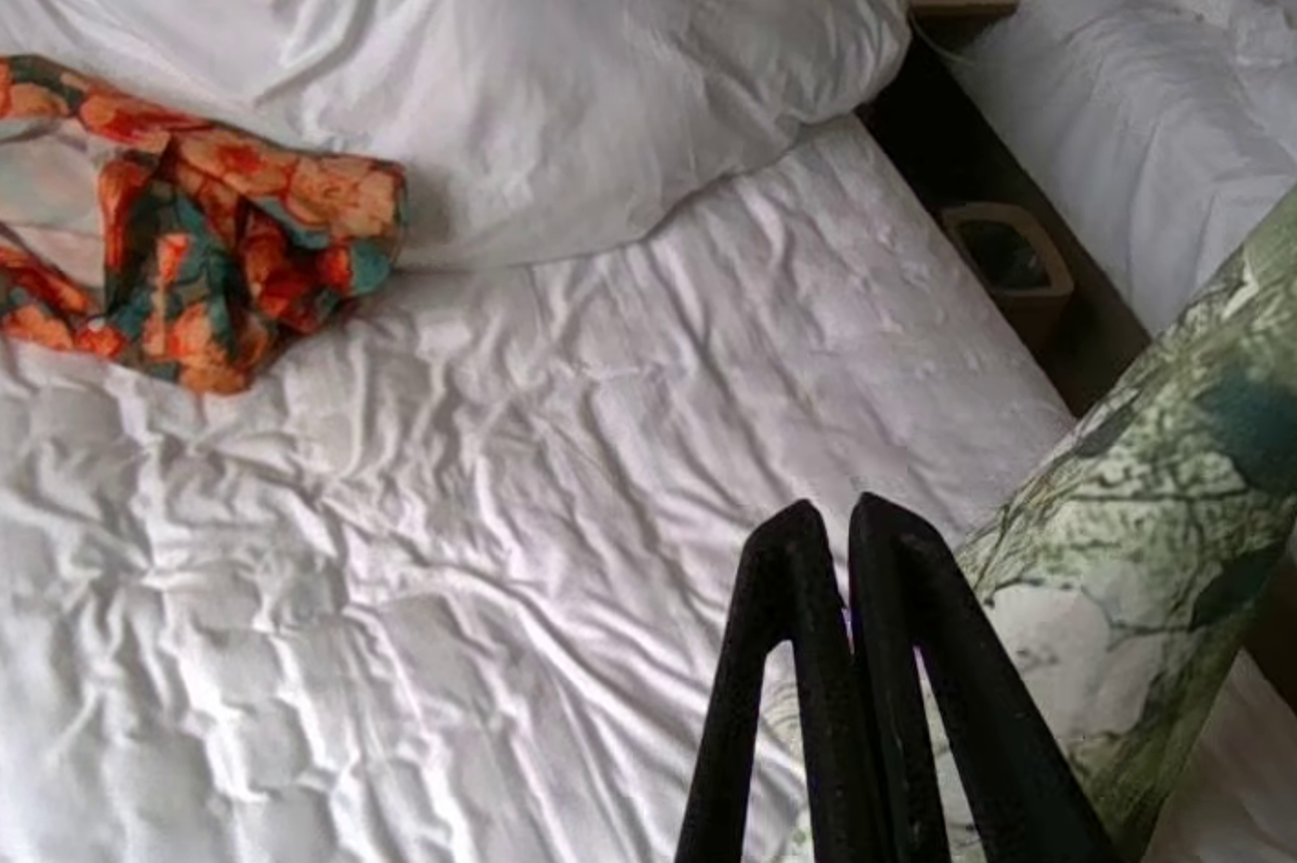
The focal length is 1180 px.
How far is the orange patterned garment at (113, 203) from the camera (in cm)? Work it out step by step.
True size ≈ 20.7 cm
Opposite edges: (70, 350), (144, 103)
Size in the image = √((144 - 70)² + (350 - 103)²) = 258 px
Depth = focal length × true size / size in the image = 1180 × 20.7 / 258 = 94.7 cm
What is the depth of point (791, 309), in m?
1.149
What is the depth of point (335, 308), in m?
1.008
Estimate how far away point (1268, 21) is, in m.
1.581
